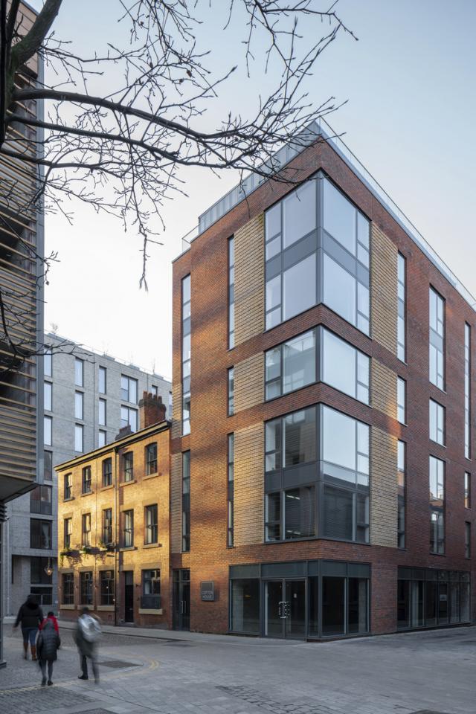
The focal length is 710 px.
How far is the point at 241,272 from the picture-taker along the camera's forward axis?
93.6 ft

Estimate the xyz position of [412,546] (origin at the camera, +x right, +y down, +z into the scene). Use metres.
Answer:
(7.05, 7.65, 28.83)

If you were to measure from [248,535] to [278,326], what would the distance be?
25.1 ft

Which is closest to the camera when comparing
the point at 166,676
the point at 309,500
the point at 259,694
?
the point at 259,694

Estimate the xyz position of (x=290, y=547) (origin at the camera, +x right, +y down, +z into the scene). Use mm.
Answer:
(1750, 6343, 23812)

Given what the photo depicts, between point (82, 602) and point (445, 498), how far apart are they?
19662 millimetres

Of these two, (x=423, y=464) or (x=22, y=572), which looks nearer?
(x=423, y=464)

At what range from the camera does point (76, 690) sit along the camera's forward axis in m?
13.1

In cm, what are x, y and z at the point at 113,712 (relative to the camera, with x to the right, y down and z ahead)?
(-191, 547, 1096)

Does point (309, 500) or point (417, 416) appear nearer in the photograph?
point (309, 500)

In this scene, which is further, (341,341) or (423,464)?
(423,464)

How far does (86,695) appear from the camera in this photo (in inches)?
498

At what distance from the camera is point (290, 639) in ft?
76.5

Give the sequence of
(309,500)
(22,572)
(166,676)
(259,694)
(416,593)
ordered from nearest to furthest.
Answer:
(259,694), (166,676), (309,500), (416,593), (22,572)

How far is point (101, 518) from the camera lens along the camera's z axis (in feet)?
121

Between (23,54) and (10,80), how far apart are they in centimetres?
27

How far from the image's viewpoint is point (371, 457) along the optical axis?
26234 millimetres

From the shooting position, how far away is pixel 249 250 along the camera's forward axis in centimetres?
2823

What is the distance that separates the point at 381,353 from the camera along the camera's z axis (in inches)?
1088

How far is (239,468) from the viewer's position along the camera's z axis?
88.3 ft

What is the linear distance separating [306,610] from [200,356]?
11.7 m

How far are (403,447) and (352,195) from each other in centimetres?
1035

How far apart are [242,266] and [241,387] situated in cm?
491
